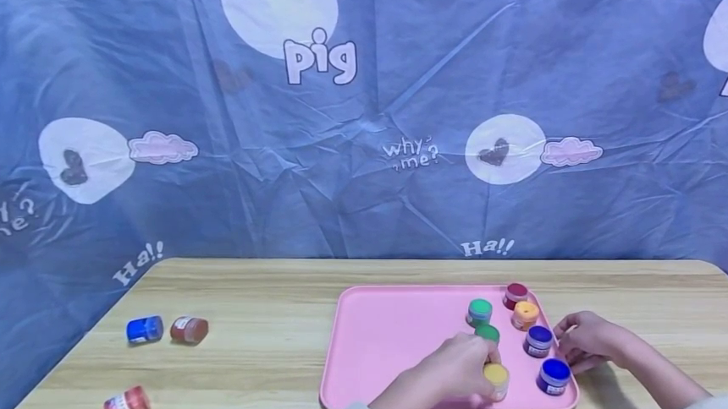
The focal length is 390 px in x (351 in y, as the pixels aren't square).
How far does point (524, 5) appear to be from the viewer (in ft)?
1.566

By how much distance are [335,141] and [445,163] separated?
17.6 centimetres

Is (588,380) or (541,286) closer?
(588,380)

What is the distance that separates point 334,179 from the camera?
2.105ft

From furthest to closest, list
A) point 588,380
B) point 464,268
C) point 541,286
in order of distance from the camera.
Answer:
point 464,268 → point 541,286 → point 588,380

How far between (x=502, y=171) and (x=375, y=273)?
0.945 ft

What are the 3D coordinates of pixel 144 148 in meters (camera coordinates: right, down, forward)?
(-0.313, -0.091, 0.607)

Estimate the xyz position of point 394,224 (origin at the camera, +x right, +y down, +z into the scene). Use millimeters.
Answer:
(54, 39, 685)

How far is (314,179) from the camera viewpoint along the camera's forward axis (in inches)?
25.12

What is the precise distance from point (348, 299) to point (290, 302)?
3.48 inches

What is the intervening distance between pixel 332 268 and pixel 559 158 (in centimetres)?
43.2

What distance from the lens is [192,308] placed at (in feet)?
2.027

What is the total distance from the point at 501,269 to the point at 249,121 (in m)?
0.484

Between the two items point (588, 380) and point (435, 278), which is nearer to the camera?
point (588, 380)

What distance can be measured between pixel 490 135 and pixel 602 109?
16.6cm

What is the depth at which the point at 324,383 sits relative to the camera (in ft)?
1.581

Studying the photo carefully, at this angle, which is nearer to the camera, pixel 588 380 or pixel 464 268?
pixel 588 380

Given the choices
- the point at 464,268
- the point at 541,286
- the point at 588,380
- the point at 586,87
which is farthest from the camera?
the point at 464,268

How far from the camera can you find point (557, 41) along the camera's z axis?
0.499m

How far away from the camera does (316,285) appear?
0.653m

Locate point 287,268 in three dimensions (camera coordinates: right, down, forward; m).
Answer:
(-0.131, 0.124, 0.707)

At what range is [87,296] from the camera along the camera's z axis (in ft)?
1.967

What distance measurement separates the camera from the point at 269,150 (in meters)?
0.609
